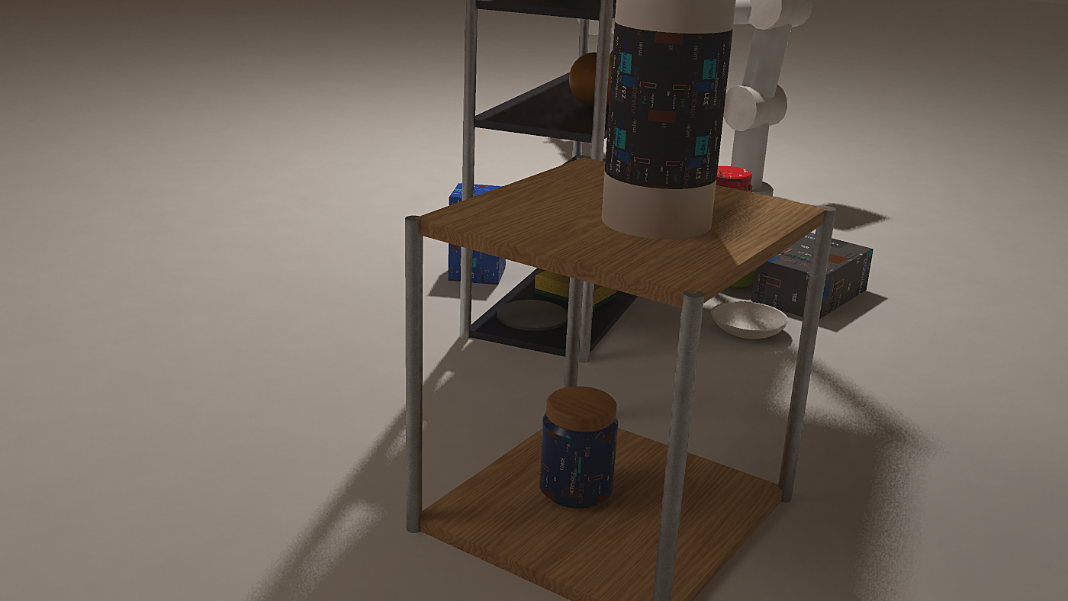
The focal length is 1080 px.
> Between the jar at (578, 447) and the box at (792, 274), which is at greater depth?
box
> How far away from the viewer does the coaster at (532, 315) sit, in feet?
5
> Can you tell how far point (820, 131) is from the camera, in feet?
8
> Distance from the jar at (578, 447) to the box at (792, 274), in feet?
2
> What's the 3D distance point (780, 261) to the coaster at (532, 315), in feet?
1
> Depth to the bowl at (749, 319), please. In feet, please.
5
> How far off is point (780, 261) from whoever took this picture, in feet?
5
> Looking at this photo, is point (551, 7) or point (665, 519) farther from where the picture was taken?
point (551, 7)
